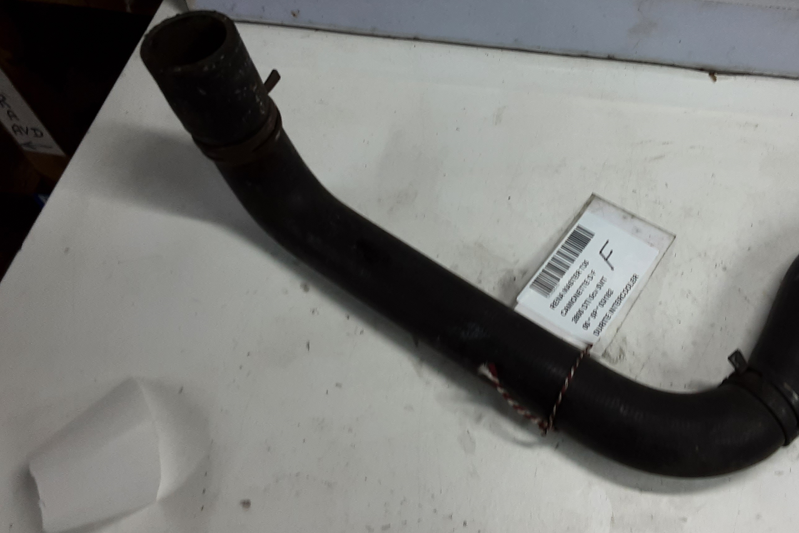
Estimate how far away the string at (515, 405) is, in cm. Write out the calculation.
Edges: (477, 369), (577, 368)
Actual size ≈ 6.1 cm
Size in the image = √((577 − 477)² + (369 − 368)²) = 100 px
Focal length ≈ 790 px
Distance from the camera = focal length × actual size ÷ size in the image = 790 × 6.1 ÷ 100 = 48.2 cm
